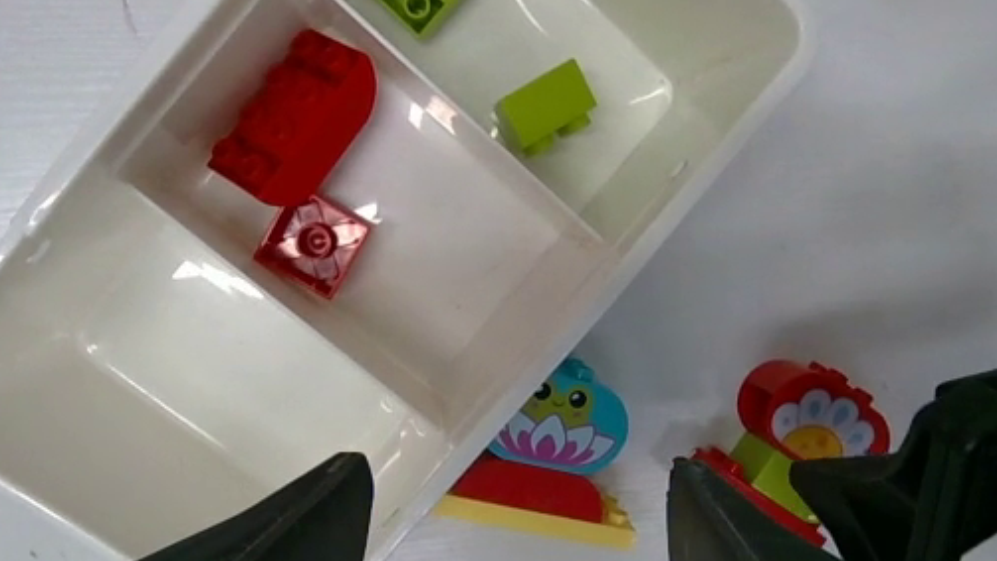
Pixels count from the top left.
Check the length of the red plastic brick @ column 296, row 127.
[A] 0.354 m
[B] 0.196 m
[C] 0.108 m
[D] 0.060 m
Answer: D
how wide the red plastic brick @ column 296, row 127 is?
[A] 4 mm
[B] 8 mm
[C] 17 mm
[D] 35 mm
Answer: D
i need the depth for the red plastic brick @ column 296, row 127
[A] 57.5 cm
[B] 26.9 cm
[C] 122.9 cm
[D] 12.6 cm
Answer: B
